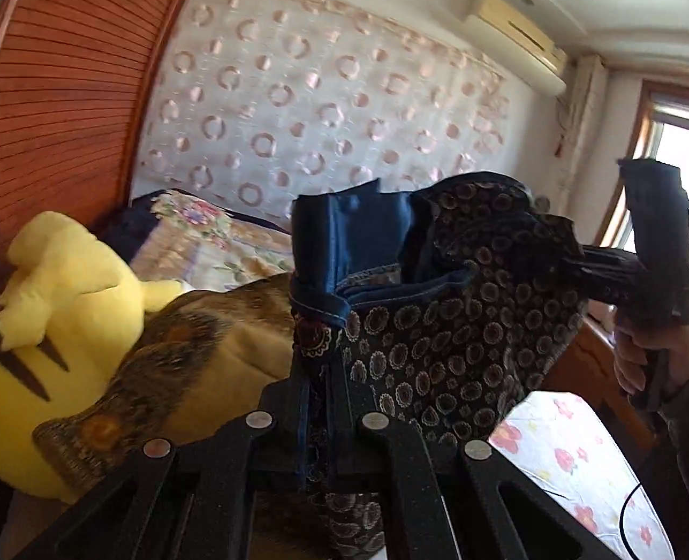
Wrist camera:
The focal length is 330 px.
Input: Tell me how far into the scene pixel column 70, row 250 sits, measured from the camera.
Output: 272 mm
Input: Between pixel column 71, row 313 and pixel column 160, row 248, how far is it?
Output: 561 mm
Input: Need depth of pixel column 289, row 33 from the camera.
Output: 1435 mm
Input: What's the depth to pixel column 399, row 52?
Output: 1569 mm
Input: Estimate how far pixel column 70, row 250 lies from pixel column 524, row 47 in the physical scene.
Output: 2298 mm
